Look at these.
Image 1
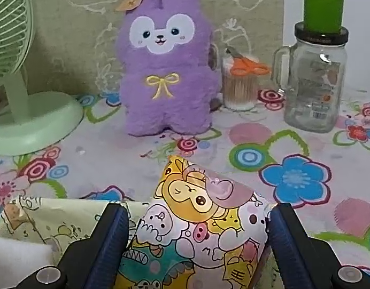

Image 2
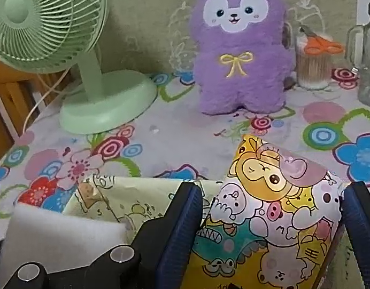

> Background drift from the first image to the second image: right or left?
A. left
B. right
B
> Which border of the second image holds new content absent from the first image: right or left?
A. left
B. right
A
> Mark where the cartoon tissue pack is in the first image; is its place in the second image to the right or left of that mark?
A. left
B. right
B
